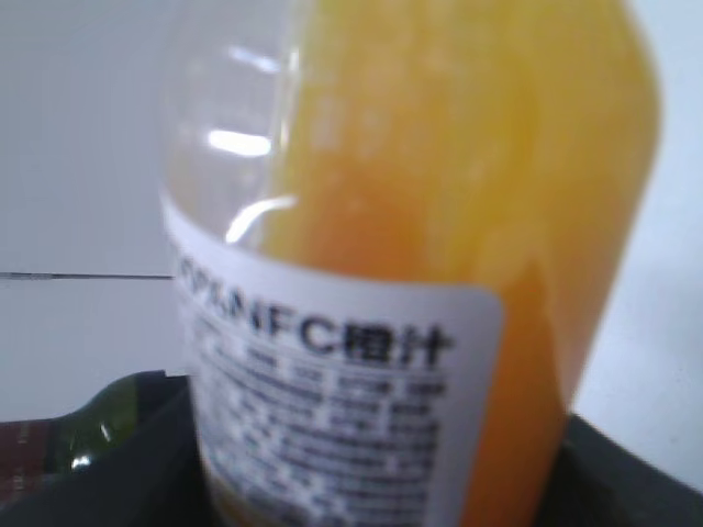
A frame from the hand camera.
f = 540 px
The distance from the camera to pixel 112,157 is 0.38 m.
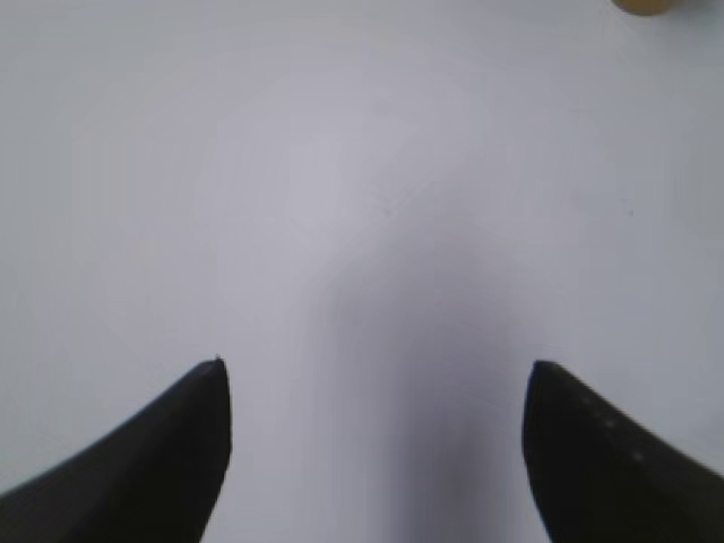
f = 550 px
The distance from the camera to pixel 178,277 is 0.36 m.
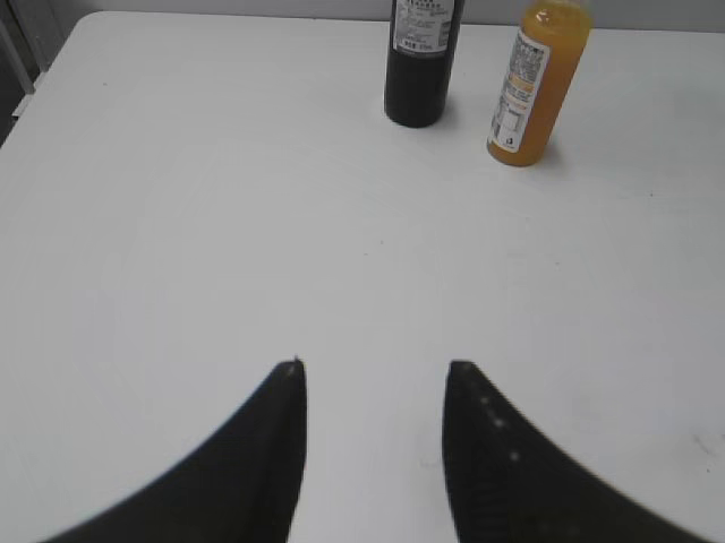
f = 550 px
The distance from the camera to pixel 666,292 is 0.43 m.
